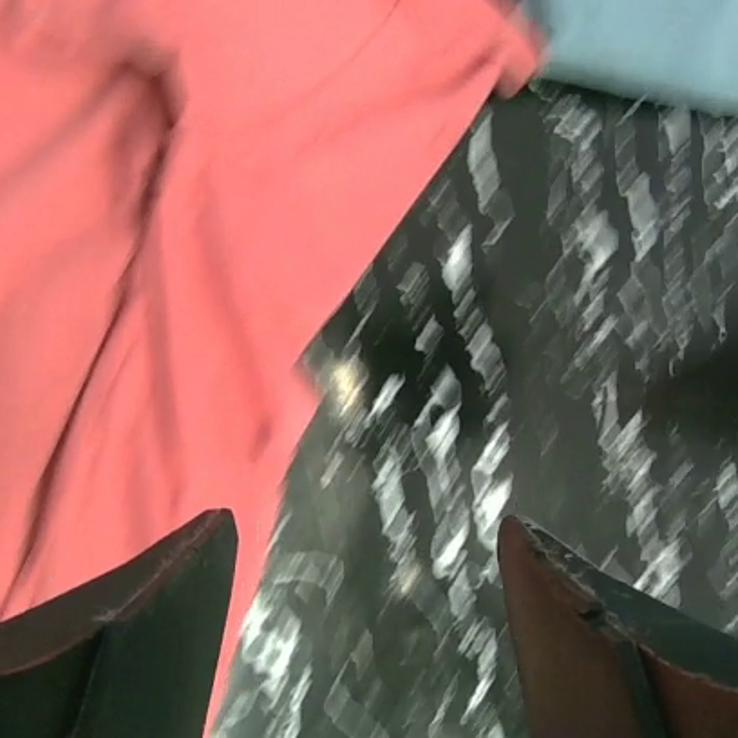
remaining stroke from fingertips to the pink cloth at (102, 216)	207 mm
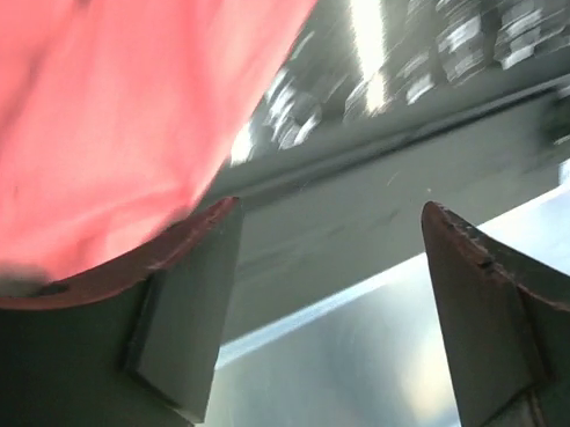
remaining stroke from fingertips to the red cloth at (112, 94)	109 mm
